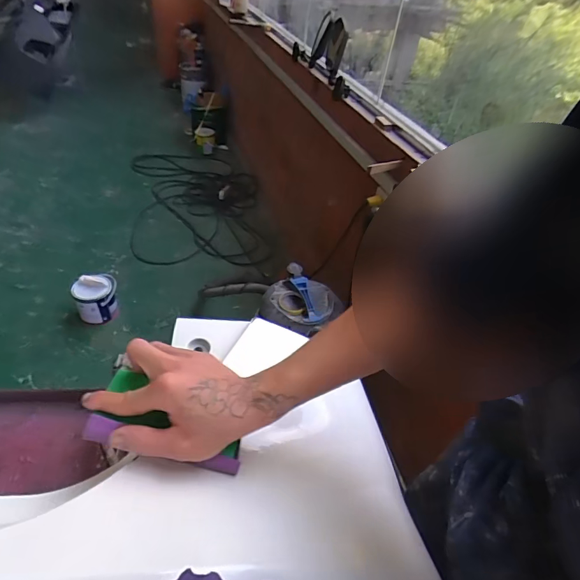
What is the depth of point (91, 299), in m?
1.66
